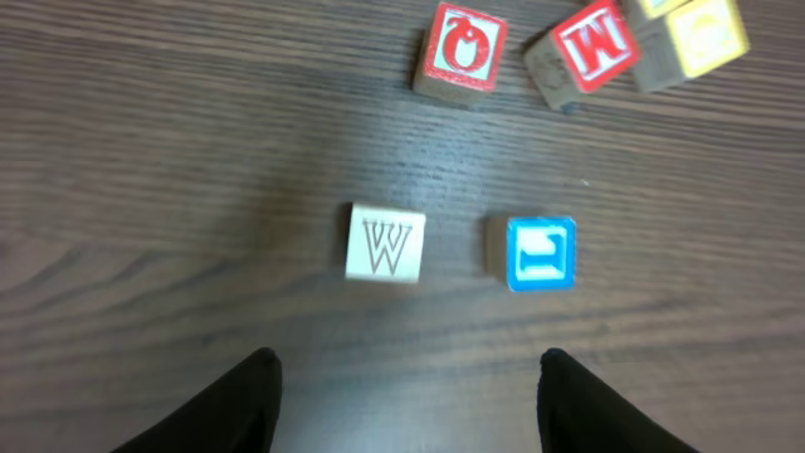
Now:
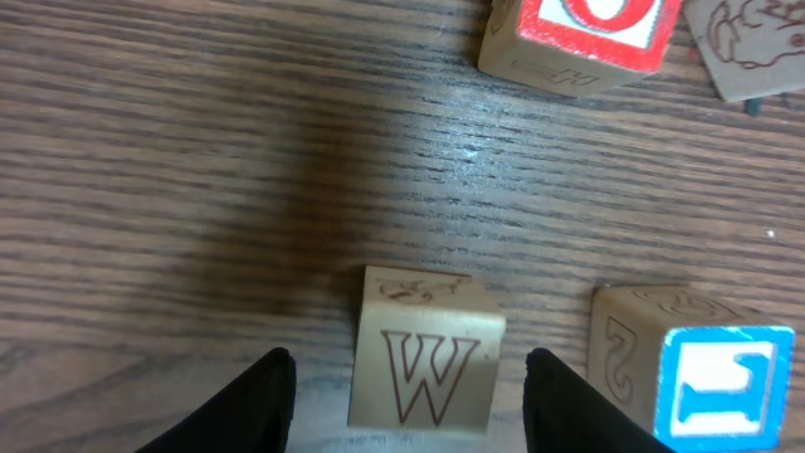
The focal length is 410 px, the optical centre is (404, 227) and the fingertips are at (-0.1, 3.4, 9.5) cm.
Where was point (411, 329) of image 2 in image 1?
[377, 219]
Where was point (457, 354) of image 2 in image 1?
[401, 233]
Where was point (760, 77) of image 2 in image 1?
[558, 94]
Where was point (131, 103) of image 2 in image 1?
[220, 111]
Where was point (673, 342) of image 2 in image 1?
[513, 227]
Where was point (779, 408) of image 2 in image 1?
[571, 265]
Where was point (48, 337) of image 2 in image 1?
[165, 249]
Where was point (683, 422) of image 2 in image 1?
[523, 271]
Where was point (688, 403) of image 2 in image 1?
[525, 261]
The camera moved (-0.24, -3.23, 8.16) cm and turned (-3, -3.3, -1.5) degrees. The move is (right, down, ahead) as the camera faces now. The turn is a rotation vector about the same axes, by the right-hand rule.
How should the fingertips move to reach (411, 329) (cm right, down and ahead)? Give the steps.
In image 1: (377, 219)
Lens distortion: small
With the camera's turn undone = (377, 219) rotated by (3, 3.3, 1.5) degrees = (401, 197)
Disparity in y = 197 - 329 = -132 px
Pixels from centre = 197 - 227 = -30 px
Depth = (focal length × move down - pixels from centre × move ahead) / disparity = (410 × (-3.23) - (-30) × 8.16) / (-132) = (-1324.3 - (-244.8)) / (-132) = -1079.5 / (-132) = 8.2 cm
Right of the camera = (x - centre x) × depth / focal length = (411 - 404) × 8.2 / 410 = 0.1 cm
Down from the camera = (y - centre y) × depth / focal length = (329 - 227) × 8.2 / 410 = 2.0 cm
From the fingertips = (right, down, depth) - fingertips = (0.1, 2.0, 8.2) - (-0.1, 3.4, 9.5) = (0.2, -1.4, -1.3) cm
Would closing now pinch that exact spot? maybe
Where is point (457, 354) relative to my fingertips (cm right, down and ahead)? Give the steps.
In image 1: (401, 233)
Lens distortion: small
With the camera's turn undone = (401, 233) rotated by (3, 3.3, 1.5) degrees = (425, 212)
Disparity in y = 212 - 354 = -142 px
Pixels from centre = 212 - 227 = -15 px
Depth = (focal length × move down - pixels from centre × move ahead) / disparity = (410 × (-3.23) - (-15) × 8.16) / (-142) = (-1324.3 - (-122.4)) / (-142) = -1201.9 / (-142) = 8.5 cm
Right of the camera = (x - centre x) × depth / focal length = (457 - 404) × 8.5 / 410 = 1.1 cm
Down from the camera = (y - centre y) × depth / focal length = (354 - 227) × 8.5 / 410 = 2.6 cm
From the fingertips = (right, down, depth) - fingertips = (1.1, 2.6, 8.5) - (-0.1, 3.4, 9.5) = (1.2, -0.8, -1.0) cm
Would closing now pinch that exact spot? maybe
